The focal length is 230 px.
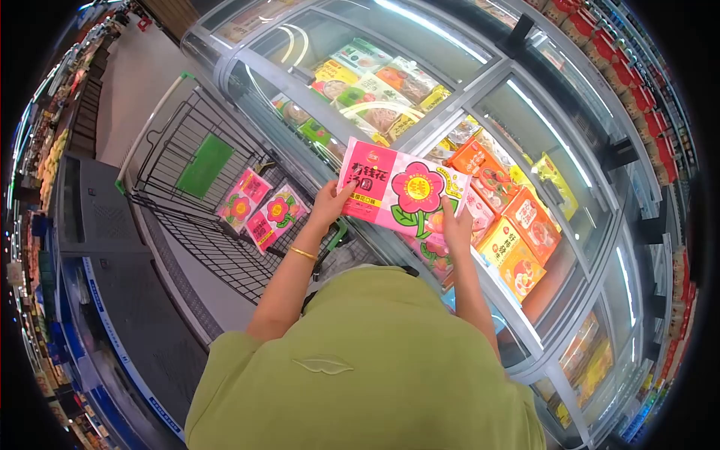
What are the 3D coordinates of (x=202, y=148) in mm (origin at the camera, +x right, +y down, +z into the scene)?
(-625, -330, 735)

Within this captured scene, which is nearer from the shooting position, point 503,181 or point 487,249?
point 487,249

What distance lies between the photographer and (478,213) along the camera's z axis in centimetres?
72.5

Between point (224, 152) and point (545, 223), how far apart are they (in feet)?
4.400

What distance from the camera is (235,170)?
933 millimetres

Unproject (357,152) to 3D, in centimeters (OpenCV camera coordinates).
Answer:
(0.1, -16.6, 47.5)

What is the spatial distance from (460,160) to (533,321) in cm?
62.6

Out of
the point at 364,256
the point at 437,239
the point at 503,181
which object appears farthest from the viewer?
the point at 364,256

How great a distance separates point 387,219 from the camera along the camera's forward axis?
46.9 cm

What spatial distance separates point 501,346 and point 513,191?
1.838 ft

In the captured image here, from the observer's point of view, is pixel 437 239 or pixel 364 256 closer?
pixel 437 239

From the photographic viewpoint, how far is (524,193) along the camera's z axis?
2.252 feet

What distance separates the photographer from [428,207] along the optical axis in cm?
45.7

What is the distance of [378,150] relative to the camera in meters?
0.467

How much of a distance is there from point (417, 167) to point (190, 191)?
91.0 cm

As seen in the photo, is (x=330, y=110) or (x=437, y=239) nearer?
(x=437, y=239)

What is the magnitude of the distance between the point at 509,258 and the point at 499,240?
0.253ft

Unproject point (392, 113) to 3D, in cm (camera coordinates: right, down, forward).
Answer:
(13.3, -43.5, 78.0)

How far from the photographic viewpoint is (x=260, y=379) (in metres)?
0.141

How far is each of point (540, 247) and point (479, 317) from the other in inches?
22.11

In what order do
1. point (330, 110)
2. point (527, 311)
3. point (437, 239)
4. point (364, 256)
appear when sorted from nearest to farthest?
1. point (437, 239)
2. point (330, 110)
3. point (527, 311)
4. point (364, 256)

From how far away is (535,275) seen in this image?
629 millimetres

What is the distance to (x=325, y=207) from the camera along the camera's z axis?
436 mm
